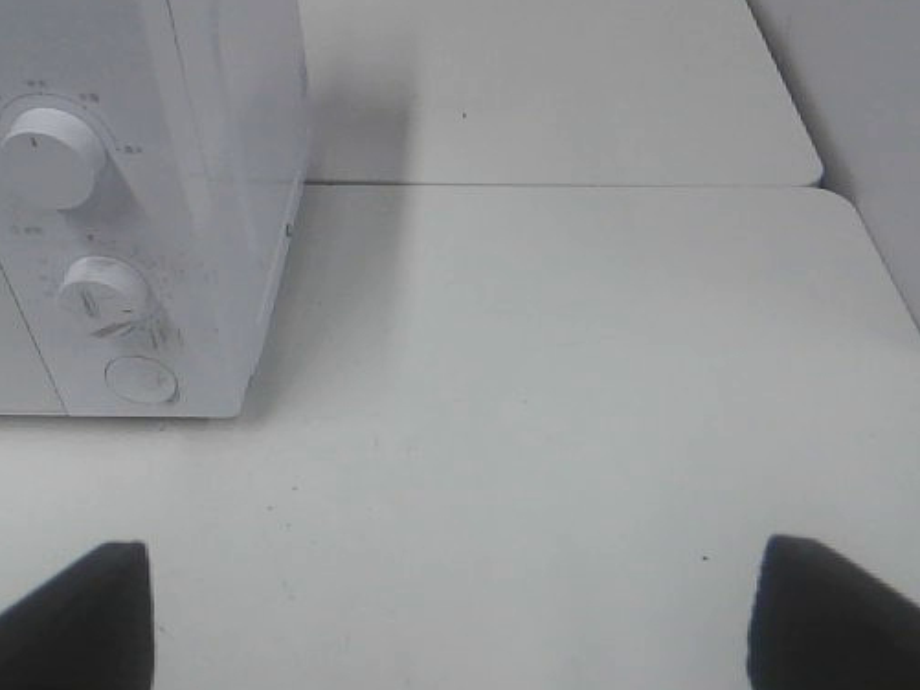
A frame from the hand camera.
Input: What's the left-right separation from the fingertips to the microwave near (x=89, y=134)?
a: left: 13.8cm b: right: 13.8cm
Output: a
Input: does the gripper need to shift left to line up with the round button near (x=136, y=378)
a: Yes b: No
Output: a
Input: State the up/down offset of the microwave from the gripper's pointing line in the gripper's own frame.
a: down: 2.8cm b: up: 2.8cm
Output: b
